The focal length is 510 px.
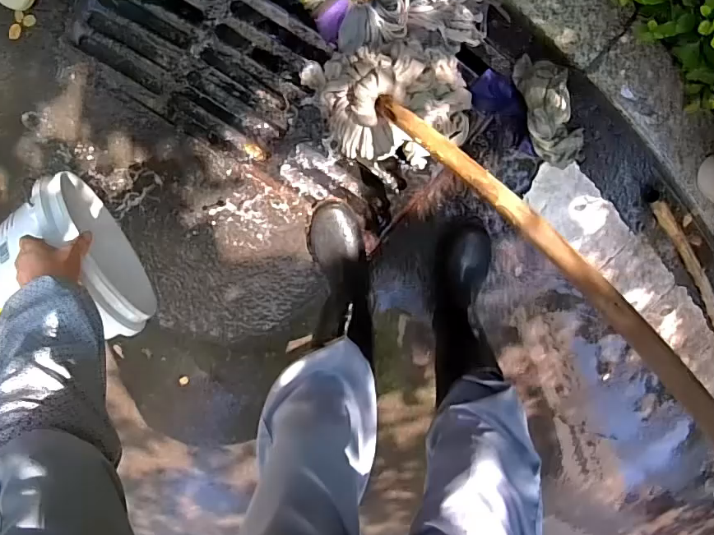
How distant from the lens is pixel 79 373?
40.2 cm

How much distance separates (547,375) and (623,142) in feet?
2.025

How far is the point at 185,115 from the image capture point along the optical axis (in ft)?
2.953

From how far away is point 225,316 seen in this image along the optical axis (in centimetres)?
112.8

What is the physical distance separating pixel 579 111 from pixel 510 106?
136 millimetres

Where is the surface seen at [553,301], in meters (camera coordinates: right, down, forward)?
(0.455, 0.078, 1.106)

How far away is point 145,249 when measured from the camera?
103.9 cm

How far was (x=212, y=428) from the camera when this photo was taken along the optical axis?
4.364ft

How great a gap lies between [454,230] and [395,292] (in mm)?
189

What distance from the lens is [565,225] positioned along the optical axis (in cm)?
97.1

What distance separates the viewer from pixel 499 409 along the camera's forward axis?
0.699 metres

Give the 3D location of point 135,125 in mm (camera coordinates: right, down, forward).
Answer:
(-430, -280, 894)

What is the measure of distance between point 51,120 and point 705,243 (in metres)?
1.492

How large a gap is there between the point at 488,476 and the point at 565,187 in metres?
0.583

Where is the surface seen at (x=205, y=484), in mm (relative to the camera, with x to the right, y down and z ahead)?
(-490, 727, 1514)

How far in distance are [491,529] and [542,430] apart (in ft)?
2.886

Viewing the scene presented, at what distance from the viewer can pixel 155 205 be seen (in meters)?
0.985

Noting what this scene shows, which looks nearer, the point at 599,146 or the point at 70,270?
the point at 70,270

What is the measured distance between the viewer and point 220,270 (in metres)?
1.061
